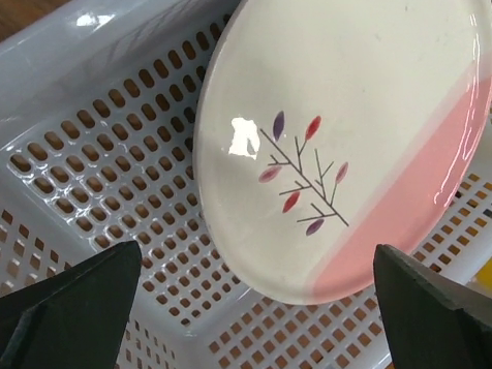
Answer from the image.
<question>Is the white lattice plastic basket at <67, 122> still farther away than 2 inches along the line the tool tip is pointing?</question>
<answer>Yes</answer>
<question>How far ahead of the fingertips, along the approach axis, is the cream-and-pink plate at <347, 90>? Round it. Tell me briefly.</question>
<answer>Close to 4 inches.</answer>
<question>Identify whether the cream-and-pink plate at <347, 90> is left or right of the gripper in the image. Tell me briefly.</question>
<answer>Right.</answer>
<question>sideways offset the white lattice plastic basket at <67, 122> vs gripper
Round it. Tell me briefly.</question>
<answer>4 inches to the left or so.</answer>
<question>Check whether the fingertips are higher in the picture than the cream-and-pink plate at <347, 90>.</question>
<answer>No.</answer>
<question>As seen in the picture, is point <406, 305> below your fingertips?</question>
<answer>Yes.</answer>
